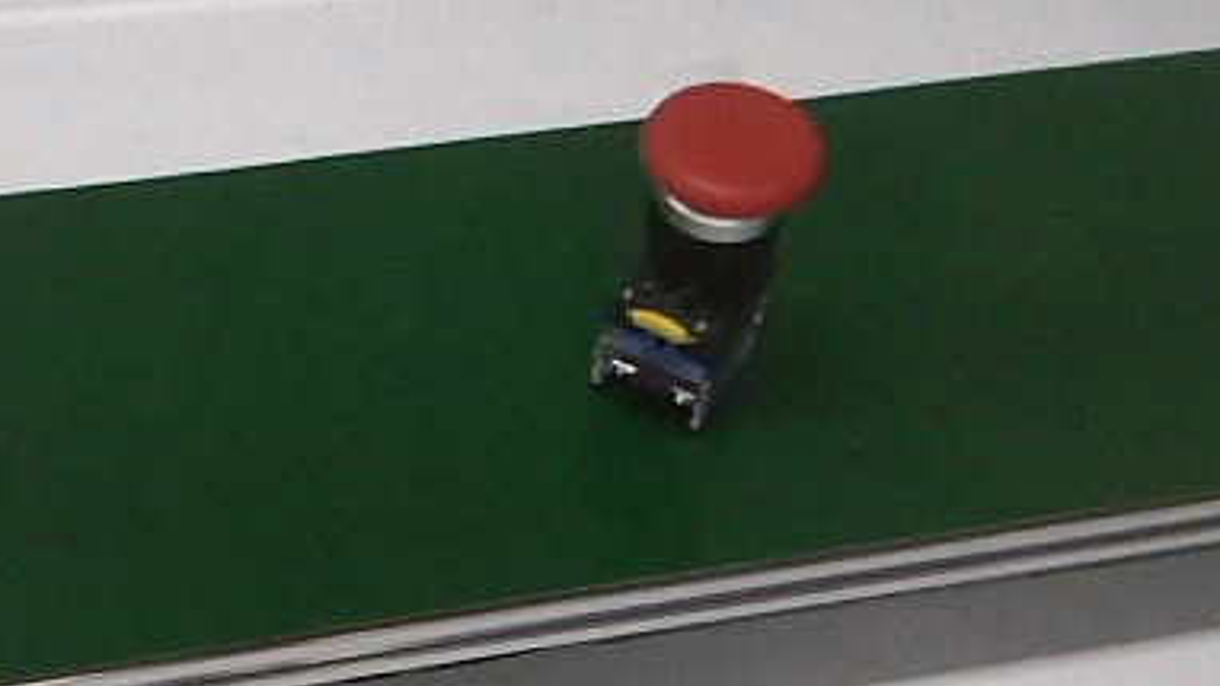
From the lens, the red button is about 13.1 inches away.
From the image, the width of the red button is estimated at 1.5 inches.
